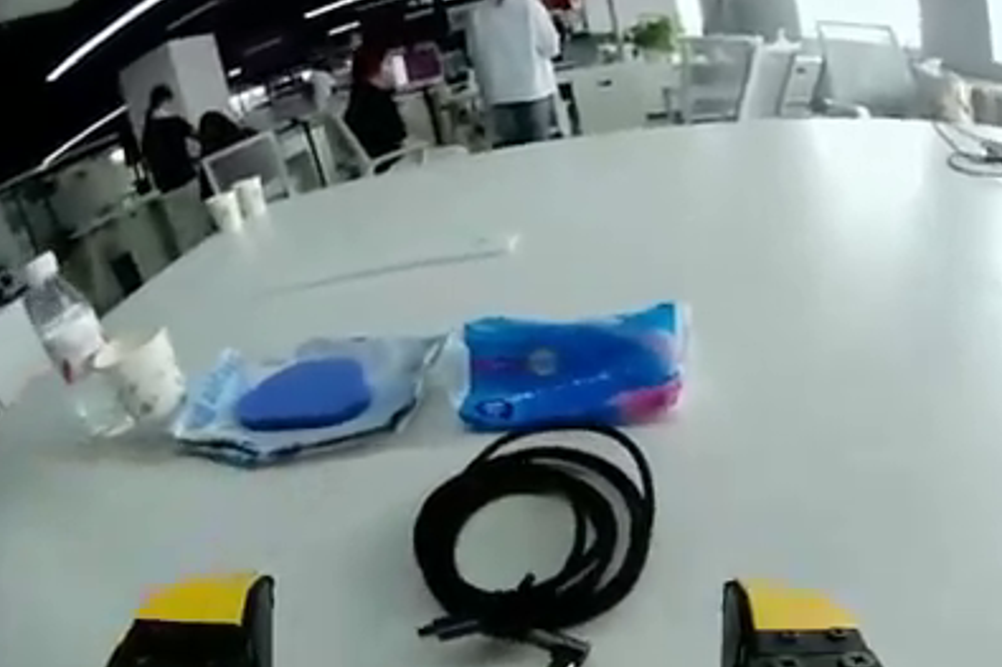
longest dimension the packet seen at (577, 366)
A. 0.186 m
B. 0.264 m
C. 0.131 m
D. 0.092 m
C.
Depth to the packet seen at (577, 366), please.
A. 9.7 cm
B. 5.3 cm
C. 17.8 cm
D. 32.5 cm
D.
